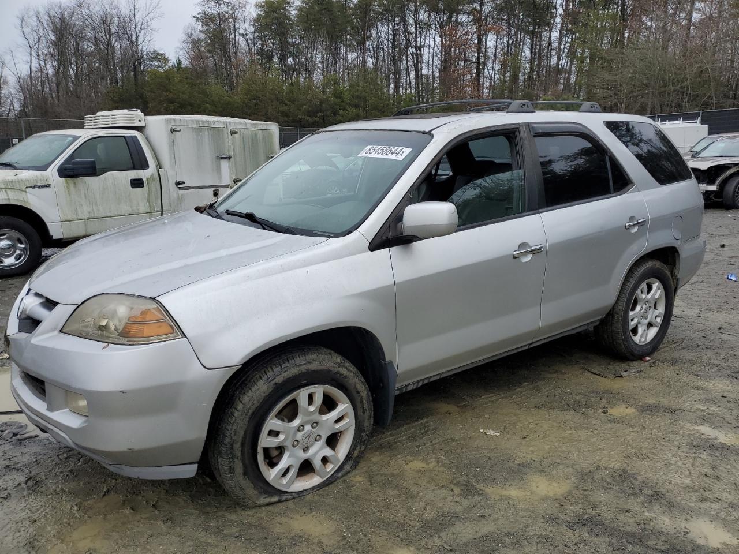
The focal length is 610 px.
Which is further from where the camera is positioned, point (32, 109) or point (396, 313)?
point (32, 109)

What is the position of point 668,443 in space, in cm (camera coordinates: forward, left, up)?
(342, -168, -94)

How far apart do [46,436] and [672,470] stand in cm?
346

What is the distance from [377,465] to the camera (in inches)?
126

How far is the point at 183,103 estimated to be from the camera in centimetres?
3534

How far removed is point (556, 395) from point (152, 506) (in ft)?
8.57

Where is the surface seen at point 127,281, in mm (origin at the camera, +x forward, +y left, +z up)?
(2602, 1033, -18)

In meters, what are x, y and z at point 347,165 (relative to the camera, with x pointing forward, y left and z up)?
(3.53, 0.13, 0.64)

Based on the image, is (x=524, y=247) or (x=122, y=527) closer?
(x=122, y=527)

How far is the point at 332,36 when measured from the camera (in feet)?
159

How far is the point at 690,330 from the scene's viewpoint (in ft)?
17.7

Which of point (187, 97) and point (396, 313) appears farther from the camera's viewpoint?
point (187, 97)

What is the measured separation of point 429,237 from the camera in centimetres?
294

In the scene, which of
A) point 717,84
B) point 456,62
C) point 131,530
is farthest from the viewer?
point 456,62

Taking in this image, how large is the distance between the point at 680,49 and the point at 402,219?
118ft

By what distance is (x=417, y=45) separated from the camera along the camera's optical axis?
47.3 meters

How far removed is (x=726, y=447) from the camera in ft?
11.1

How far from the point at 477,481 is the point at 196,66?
175 feet

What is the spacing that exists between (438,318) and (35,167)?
6918 mm

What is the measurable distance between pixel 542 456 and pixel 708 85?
34896 millimetres

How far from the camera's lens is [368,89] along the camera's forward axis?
121ft

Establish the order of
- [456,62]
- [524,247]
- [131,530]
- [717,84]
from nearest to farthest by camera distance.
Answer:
[131,530], [524,247], [717,84], [456,62]

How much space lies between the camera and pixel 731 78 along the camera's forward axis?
3112 cm
